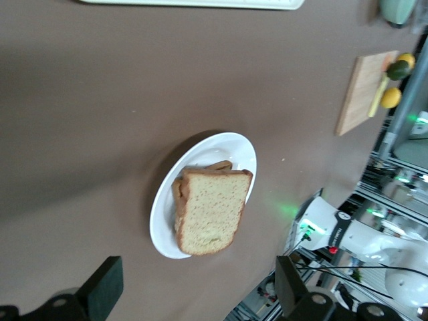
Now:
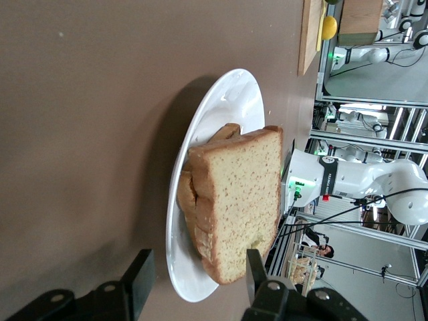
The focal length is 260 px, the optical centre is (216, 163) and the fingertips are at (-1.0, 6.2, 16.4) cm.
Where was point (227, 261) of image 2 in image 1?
[188, 239]
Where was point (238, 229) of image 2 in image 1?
[201, 223]
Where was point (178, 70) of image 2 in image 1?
[194, 125]
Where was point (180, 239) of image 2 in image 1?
[166, 216]
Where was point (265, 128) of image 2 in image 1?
[242, 170]
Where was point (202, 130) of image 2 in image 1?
[202, 160]
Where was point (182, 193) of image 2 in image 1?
[175, 191]
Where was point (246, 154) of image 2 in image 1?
[217, 181]
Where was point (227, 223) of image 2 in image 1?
[193, 216]
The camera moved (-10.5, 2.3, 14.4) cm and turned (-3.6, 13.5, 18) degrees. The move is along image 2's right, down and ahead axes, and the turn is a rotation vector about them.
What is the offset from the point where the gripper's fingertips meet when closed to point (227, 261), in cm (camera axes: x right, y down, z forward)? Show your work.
Same point in image 1: (188, 239)
Lens distortion: small
Without the rotation = (188, 239) rotated by (3.6, -13.5, -18) degrees = (149, 239)
Shift in x = 149 - 227 = -78 px
Pixels from centre = 149 - 216 = -67 px
Depth = (focal length * move right - pixels from centre * move ahead) / shift = (260 * (-10.5) - (-67) * 14.4) / (-78) = (-2730 - (-964.8)) / (-78) = -1765.2 / (-78) = 22.6 cm
Right of the camera = (x - centre x) * depth / focal length = (227 - 216) * 22.6 / 260 = 1.0 cm
Down from the camera = (y - centre y) * depth / focal length = (261 - 163) * 22.6 / 260 = 8.5 cm
Offset = (right, down, depth) - fingertips = (1.0, 8.5, 22.6) - (-1.0, 6.2, 16.4) = (2.0, 2.3, 6.2) cm
Is that point where the fingertips would close? no
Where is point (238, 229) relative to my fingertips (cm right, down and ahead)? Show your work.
Same point in image 1: (201, 223)
Lens distortion: small
Without the rotation = (201, 223) rotated by (3.6, -13.5, -18) degrees = (157, 219)
Shift in x = 157 - 238 = -81 px
Pixels from centre = 157 - 216 = -59 px
Depth = (focal length * move right - pixels from centre * move ahead) / shift = (260 * (-10.5) - (-59) * 14.4) / (-81) = (-2730 - (-849.6)) / (-81) = -1880.4 / (-81) = 23.2 cm
Right of the camera = (x - centre x) * depth / focal length = (238 - 216) * 23.2 / 260 = 2.0 cm
Down from the camera = (y - centre y) * depth / focal length = (229 - 163) * 23.2 / 260 = 5.9 cm
Offset = (right, down, depth) - fingertips = (2.0, 5.9, 23.2) - (-1.0, 6.2, 16.4) = (3.0, -0.3, 6.8) cm
Is that point where the fingertips would close? no
